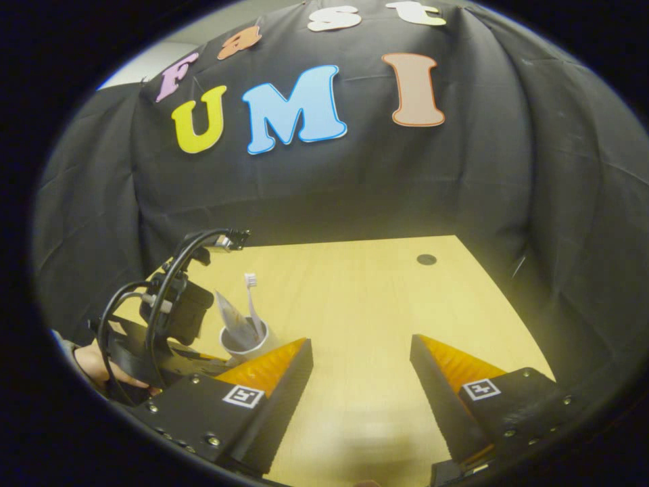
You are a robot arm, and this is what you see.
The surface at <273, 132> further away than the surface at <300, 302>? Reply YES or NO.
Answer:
YES
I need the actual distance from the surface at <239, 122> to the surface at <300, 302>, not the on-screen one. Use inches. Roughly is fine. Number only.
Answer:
27
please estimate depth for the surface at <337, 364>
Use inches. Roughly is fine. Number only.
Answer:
12
